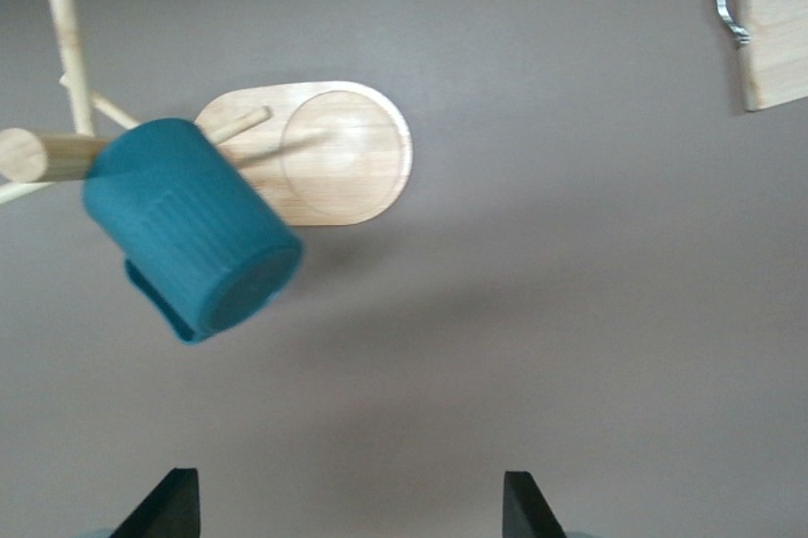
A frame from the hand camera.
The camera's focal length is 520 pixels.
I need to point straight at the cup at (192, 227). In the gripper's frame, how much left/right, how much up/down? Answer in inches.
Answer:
3.4 inches left and 3.3 inches up
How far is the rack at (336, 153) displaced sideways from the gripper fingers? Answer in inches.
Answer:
1.5 inches left
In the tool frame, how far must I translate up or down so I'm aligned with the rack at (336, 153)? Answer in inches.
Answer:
6.3 inches up
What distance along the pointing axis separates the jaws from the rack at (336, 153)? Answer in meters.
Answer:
0.353 meters
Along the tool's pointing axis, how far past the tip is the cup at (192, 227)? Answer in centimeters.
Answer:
9.9 centimeters
